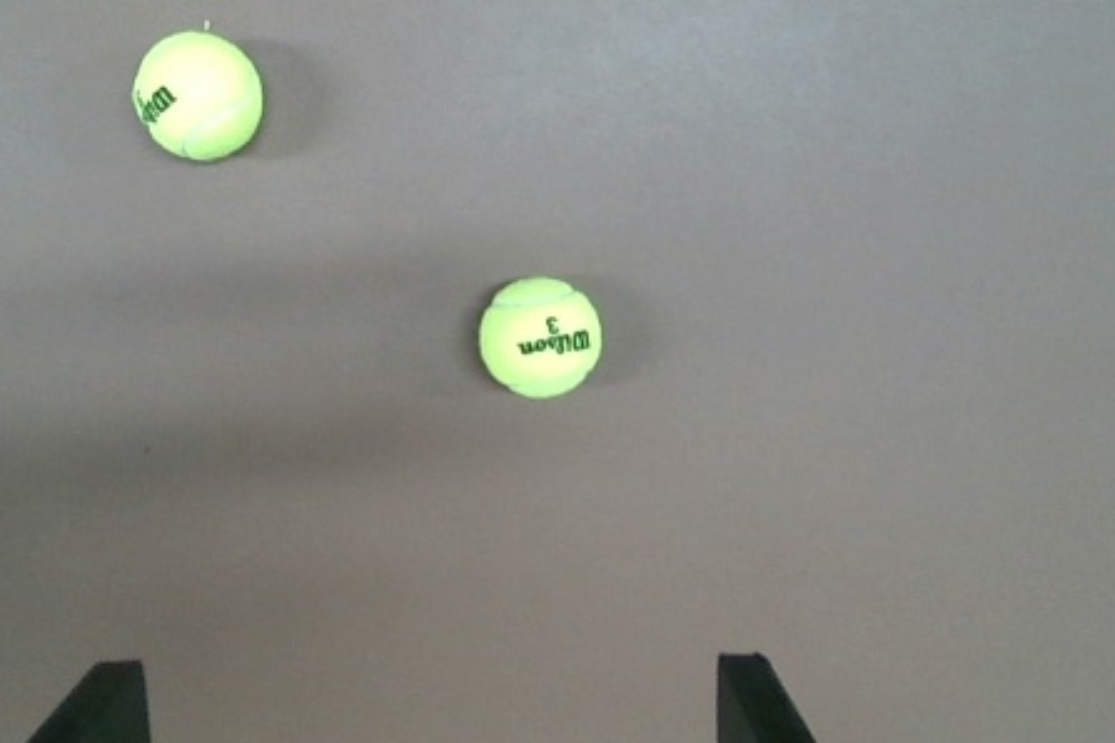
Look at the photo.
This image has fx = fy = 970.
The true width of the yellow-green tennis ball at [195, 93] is 6.6 cm.
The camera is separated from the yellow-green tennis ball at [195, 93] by 49.8 cm.
